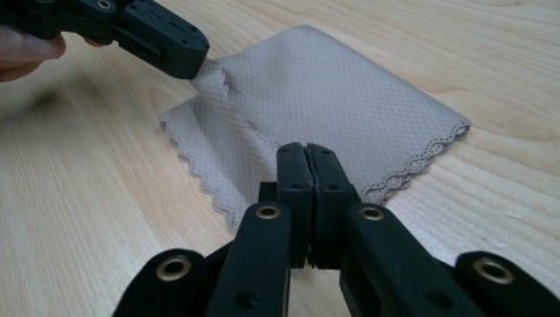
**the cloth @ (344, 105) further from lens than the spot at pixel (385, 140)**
Yes

